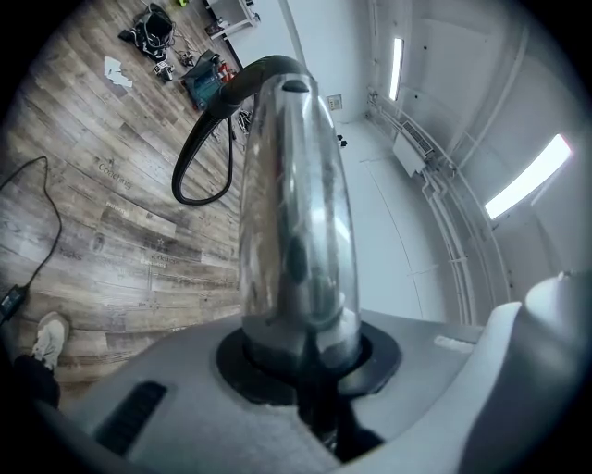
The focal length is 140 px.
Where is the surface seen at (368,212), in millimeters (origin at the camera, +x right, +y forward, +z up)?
(1287, 2476, 431)

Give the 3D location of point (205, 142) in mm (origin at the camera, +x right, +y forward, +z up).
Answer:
(-876, 1008, 864)

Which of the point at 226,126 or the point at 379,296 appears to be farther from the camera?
the point at 379,296

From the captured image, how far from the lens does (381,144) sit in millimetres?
2928

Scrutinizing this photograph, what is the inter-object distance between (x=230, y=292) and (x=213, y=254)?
34.1 cm

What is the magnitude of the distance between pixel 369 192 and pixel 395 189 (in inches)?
22.70

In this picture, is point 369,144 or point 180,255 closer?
point 180,255

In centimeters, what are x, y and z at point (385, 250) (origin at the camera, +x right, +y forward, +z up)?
(145.7, 218.9, -26.2)

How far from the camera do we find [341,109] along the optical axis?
304.1cm

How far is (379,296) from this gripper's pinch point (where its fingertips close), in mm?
2434

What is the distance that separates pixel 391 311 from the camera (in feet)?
6.048

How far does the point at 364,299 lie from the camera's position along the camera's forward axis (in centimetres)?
201.1

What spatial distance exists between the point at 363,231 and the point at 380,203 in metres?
0.726

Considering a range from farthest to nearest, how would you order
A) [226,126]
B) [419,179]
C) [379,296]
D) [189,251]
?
[419,179] > [379,296] > [226,126] > [189,251]

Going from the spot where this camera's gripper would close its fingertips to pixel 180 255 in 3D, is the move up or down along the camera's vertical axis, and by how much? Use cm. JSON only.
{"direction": "down", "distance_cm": 6.6}

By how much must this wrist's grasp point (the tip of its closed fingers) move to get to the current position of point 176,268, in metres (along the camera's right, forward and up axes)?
(-0.717, 0.523, -0.134)

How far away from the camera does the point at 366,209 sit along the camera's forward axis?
8.215 feet

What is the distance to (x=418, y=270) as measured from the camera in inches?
76.19

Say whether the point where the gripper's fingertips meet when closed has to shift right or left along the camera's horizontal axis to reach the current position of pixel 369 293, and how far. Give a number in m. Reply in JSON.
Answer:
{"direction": "right", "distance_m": 1.102}

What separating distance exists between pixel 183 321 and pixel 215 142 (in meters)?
1.578

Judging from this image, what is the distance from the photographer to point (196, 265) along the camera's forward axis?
2.571 ft

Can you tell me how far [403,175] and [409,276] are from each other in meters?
2.143

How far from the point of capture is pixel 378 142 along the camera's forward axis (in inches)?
117.03

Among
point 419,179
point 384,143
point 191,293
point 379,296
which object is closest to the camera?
point 191,293

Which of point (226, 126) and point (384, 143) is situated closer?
point (226, 126)

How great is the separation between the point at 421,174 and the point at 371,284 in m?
2.392

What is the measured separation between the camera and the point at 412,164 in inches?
83.12
